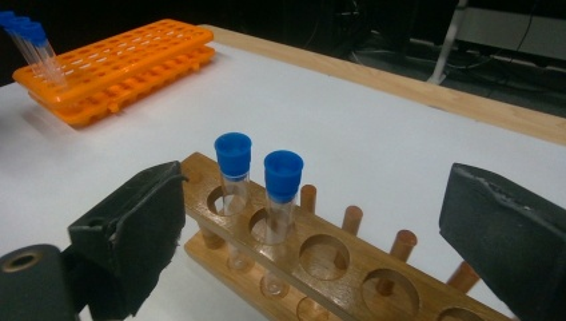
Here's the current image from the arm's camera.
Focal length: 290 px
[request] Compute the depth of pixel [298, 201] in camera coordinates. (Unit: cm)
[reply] Around 25.9 cm
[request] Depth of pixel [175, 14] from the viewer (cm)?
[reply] Around 136.2 cm
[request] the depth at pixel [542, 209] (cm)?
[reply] Around 6.2 cm
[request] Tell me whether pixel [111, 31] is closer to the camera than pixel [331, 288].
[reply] No
